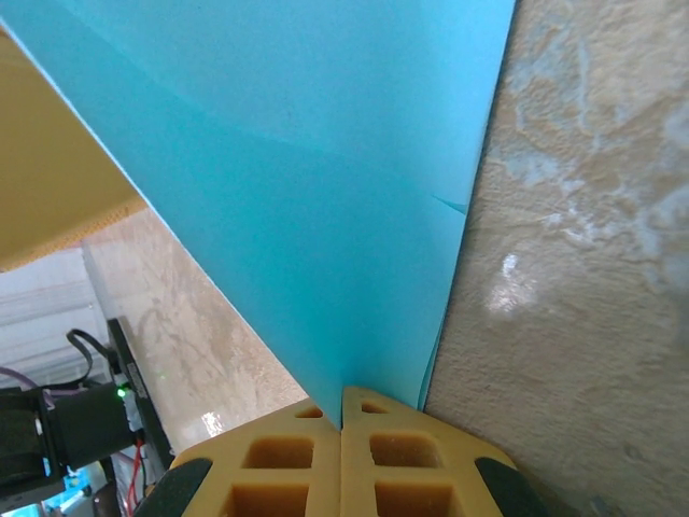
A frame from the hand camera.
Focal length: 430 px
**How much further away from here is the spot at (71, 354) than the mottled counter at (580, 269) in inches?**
25.3 inches

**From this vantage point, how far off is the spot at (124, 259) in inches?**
13.0 inches

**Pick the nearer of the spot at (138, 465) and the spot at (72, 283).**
the spot at (138, 465)

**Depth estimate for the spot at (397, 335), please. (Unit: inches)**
3.0 inches

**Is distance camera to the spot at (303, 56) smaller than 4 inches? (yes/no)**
yes

